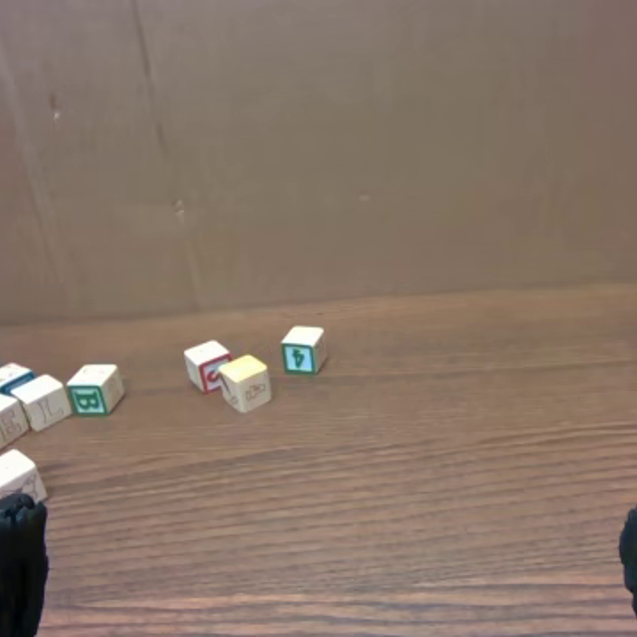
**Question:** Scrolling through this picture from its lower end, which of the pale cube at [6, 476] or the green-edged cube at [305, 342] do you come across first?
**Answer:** The pale cube

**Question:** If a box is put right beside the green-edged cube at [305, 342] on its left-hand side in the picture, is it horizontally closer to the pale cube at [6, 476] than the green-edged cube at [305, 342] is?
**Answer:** Yes

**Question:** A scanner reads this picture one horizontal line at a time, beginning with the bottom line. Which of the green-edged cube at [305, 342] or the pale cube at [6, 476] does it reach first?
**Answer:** The pale cube

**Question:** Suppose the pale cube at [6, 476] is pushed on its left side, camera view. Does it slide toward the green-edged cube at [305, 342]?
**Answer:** Yes

